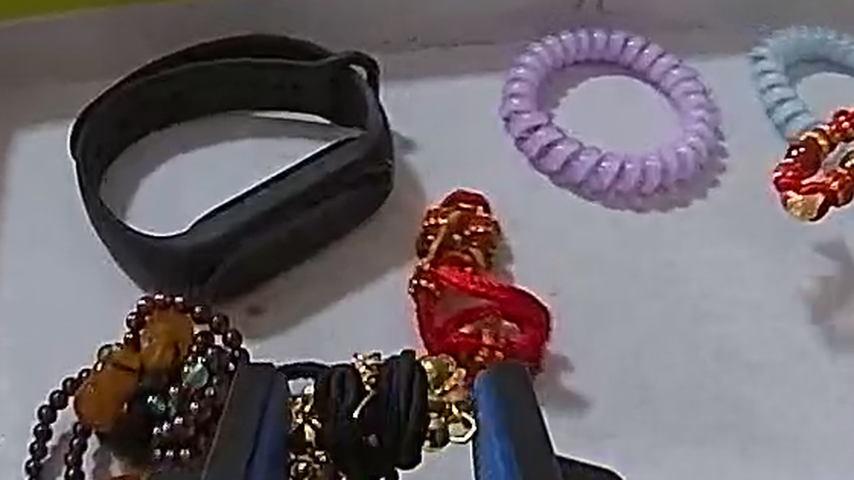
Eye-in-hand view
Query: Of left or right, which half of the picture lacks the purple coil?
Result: left
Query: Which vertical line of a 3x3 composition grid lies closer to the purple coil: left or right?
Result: right
